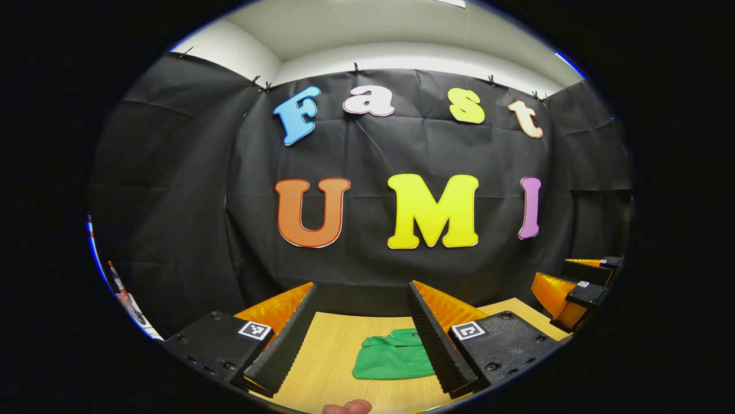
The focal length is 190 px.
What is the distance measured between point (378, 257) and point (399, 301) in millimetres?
217

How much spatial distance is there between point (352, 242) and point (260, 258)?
37.5 centimetres

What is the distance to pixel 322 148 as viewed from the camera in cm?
66.5

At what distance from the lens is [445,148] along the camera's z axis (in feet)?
2.038

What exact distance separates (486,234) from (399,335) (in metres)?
0.509

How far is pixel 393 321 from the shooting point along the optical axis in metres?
0.563

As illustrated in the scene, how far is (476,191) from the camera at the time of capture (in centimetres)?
58.9

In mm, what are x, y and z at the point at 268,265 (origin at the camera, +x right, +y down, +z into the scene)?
(-383, 251, 615)

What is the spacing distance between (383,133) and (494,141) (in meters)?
0.490

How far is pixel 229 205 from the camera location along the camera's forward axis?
60.1cm

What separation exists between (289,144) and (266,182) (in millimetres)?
203

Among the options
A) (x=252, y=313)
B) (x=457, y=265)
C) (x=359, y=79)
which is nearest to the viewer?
(x=252, y=313)

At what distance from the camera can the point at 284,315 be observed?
85 mm

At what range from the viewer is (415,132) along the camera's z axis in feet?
2.093

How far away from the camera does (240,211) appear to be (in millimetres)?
600

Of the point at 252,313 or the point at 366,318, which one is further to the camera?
the point at 366,318

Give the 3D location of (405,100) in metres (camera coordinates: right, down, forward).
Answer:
(0.175, -0.545, 0.662)

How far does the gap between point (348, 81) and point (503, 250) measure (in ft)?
3.608

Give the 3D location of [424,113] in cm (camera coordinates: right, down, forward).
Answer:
(24.4, -45.7, 64.5)

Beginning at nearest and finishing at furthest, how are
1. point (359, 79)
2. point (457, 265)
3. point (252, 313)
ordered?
point (252, 313), point (457, 265), point (359, 79)

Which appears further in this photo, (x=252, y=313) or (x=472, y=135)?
(x=472, y=135)

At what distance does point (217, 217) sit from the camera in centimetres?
55.2

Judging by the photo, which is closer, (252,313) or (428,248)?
(252,313)
